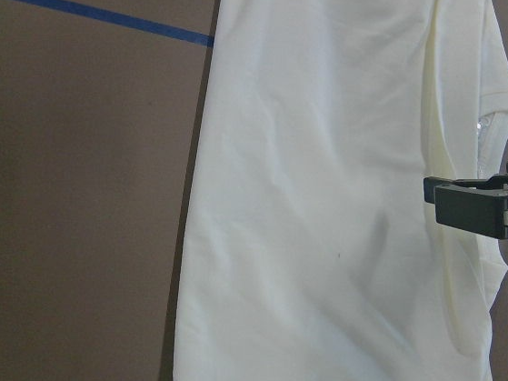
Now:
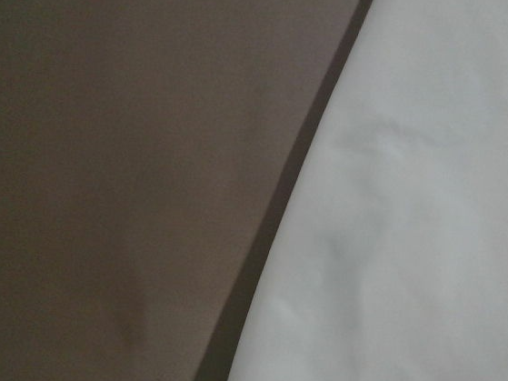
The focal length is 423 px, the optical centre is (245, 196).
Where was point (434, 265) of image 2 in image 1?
[300, 293]
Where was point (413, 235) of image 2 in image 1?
[285, 282]
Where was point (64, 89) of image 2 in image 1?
[95, 263]
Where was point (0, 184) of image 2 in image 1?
[78, 318]
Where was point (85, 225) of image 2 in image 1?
[123, 325]
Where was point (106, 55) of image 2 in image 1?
[111, 240]
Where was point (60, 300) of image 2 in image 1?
[121, 364]
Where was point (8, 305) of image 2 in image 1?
[97, 374]
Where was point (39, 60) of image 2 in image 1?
[80, 253]
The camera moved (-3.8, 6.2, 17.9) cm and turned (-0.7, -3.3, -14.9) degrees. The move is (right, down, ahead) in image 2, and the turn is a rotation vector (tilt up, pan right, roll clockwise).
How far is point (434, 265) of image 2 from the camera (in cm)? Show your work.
Same point in image 1: (300, 293)
Lens distortion: small
With the camera's turn undone = (300, 293) rotated by (0.7, 3.3, 14.9) degrees = (298, 302)
Shift in x = 298 - 434 = -136 px
Pixels from centre = 298 - 245 = 53 px
Depth = (focal length × move right - pixels from centre × move ahead) / shift = (423 × (-3.8) - 53 × 17.9) / (-136) = (-1607.4 - 948.7) / (-136) = -2556.1 / (-136) = 18.8 cm
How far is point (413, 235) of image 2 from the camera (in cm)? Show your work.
Same point in image 1: (285, 282)
Lens distortion: small
With the camera's turn undone = (285, 282) rotated by (0.7, 3.3, 14.9) degrees = (286, 288)
Shift in x = 286 - 413 = -127 px
Pixels from centre = 286 - 245 = 41 px
Depth = (focal length × move right - pixels from centre × move ahead) / shift = (423 × (-3.8) - 41 × 17.9) / (-127) = (-1607.4 - 733.9) / (-127) = -2341.3 / (-127) = 18.4 cm
